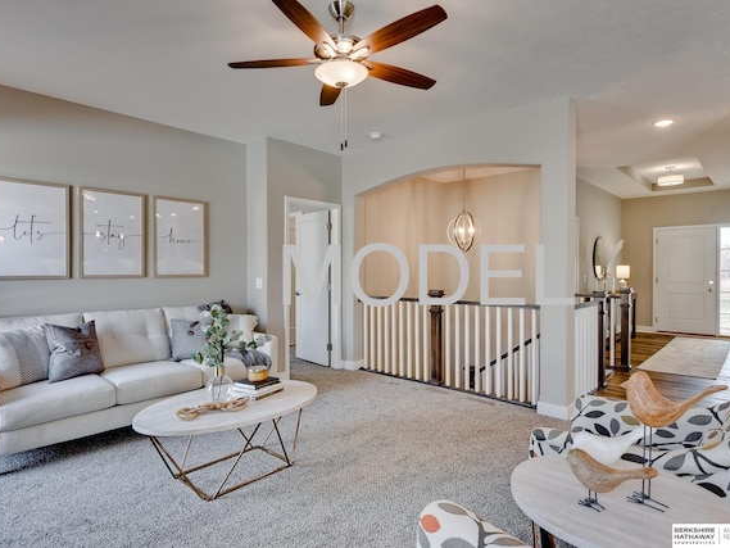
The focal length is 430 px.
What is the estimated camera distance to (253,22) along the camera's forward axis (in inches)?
97.6

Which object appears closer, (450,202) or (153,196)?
(153,196)

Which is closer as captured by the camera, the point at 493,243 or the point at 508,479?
the point at 508,479

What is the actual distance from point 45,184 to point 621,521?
4337 millimetres

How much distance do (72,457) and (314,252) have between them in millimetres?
3475

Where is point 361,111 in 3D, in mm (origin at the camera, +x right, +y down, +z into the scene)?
(-38, -1489, 3903)

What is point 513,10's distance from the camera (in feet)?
7.83

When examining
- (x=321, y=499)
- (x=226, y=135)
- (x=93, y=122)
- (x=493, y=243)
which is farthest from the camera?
(x=493, y=243)

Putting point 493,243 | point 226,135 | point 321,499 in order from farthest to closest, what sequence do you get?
point 493,243, point 226,135, point 321,499

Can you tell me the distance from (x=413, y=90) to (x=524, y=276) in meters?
4.18

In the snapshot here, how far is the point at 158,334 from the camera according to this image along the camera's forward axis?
3875 mm

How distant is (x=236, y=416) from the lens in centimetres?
235

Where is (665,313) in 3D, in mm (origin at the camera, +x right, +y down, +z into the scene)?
(5864, 780, 8509)

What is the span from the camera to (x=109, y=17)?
2.41 metres

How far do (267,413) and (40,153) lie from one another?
118 inches

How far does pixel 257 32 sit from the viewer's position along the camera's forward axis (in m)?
2.59

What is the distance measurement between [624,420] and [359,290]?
11.5 ft

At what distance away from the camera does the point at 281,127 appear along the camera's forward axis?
14.3ft

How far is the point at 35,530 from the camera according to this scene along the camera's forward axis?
2.06m

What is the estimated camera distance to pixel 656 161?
5943 millimetres

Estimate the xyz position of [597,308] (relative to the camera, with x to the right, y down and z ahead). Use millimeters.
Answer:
(2471, 370, 4617)

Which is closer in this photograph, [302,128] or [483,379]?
[302,128]

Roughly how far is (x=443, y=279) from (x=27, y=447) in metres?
5.82
